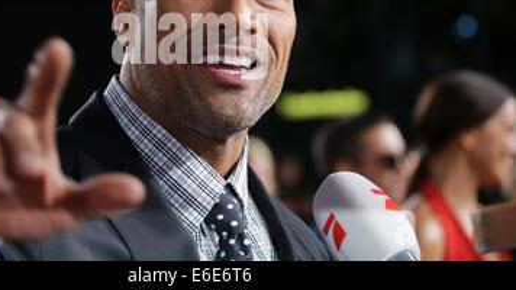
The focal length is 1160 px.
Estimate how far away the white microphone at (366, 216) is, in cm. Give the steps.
Edge pixels: (312, 216), (408, 216)
True size across the line of sight ≈ 12.1 cm
Apparent size = 408 - 312 = 96 px
Depth = focal length * true size / apparent size = 1160 * 12.1 / 96 = 146.2 cm
